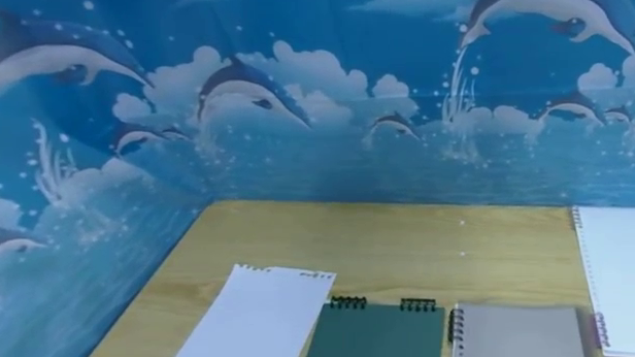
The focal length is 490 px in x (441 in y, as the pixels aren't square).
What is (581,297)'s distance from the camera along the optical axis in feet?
1.75

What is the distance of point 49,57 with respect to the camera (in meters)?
0.61

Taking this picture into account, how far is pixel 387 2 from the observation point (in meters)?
0.51

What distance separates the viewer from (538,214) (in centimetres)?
67.3

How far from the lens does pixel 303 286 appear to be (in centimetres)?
66.2

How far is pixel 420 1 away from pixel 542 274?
1.291 ft

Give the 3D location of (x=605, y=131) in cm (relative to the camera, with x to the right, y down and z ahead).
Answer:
(35.8, -6.5, 55.1)

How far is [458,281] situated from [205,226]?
40.2cm

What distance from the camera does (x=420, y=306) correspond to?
0.59m

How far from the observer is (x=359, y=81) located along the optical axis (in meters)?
0.59

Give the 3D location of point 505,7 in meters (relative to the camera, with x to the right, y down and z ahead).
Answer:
(0.193, -0.198, 0.475)

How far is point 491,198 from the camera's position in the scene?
0.72m

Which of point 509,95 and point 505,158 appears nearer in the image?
point 509,95

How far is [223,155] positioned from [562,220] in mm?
513

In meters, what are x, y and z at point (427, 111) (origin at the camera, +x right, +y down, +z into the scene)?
(0.137, -0.094, 0.605)

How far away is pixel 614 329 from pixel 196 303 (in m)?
0.51

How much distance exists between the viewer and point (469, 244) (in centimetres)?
65.7

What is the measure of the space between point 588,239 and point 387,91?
35.1cm

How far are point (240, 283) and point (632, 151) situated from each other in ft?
1.81
